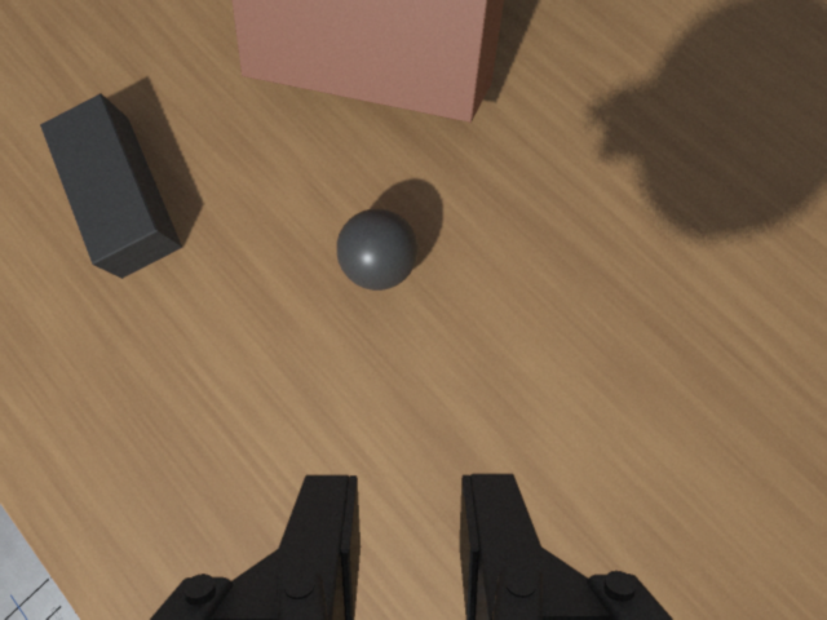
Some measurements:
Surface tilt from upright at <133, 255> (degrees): 0
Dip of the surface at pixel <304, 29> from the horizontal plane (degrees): 55
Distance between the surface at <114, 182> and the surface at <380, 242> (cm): 14.6
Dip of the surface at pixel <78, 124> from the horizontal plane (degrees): 0
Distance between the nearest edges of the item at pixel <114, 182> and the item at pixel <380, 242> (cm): 9.0
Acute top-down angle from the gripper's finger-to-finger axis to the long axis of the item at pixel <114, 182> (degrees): 64
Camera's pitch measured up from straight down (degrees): 14
